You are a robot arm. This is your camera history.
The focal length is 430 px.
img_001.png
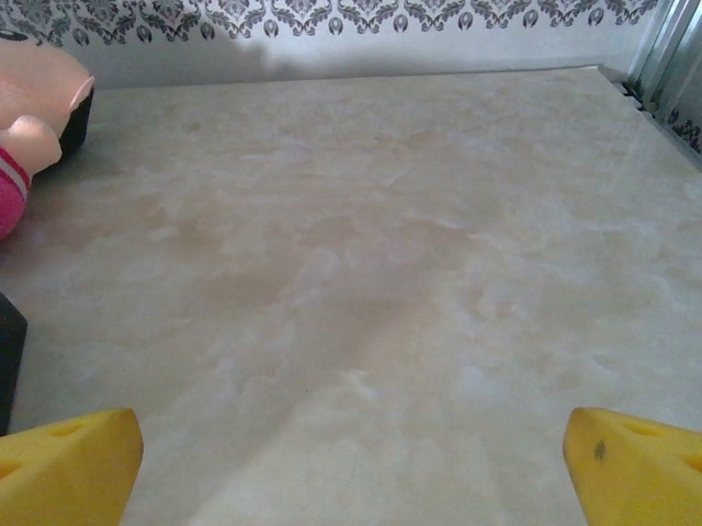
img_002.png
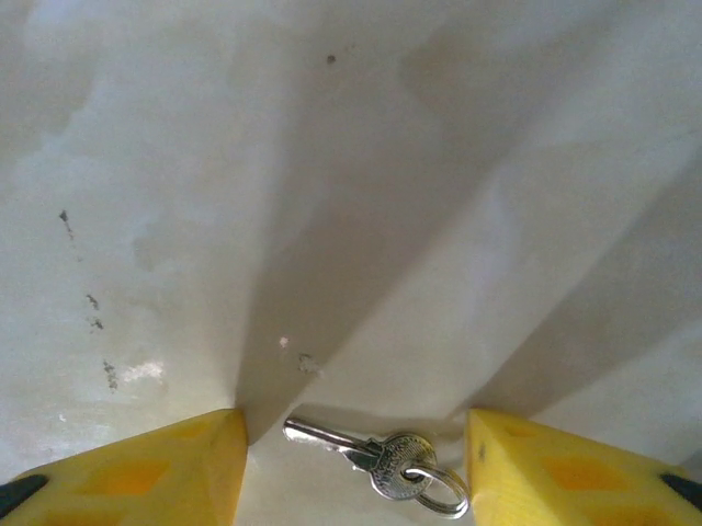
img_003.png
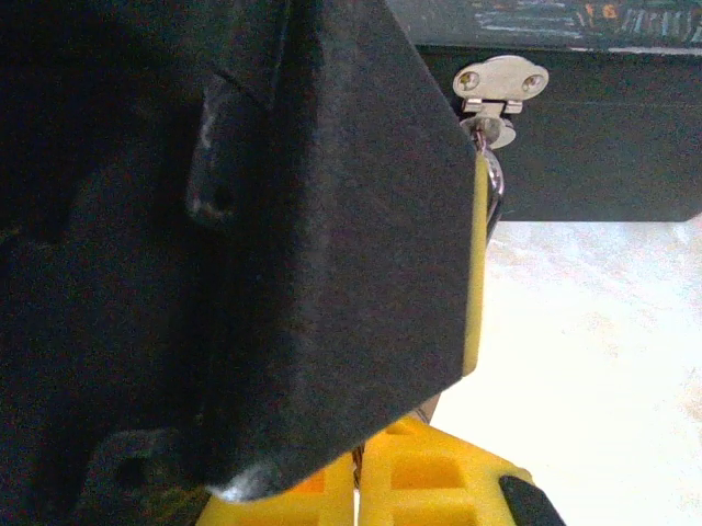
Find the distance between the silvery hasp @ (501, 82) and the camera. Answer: 10.5 cm
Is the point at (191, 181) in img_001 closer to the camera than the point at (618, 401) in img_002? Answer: no
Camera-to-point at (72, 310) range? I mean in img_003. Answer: 3.1 cm
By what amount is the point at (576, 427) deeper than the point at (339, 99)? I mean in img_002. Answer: 2.6 cm
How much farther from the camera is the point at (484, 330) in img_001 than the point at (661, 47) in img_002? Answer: 14.7 cm
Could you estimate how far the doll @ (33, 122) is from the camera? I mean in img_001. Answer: 25.0 cm
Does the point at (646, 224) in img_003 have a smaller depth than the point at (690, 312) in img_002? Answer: no
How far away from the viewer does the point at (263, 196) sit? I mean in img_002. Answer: 7.3 cm
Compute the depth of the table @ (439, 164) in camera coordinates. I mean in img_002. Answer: 7.1 cm
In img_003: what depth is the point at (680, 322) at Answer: 16.5 cm
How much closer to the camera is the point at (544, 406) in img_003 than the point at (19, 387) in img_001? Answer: 4.8 cm
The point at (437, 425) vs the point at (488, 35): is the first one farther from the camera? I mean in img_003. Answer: yes
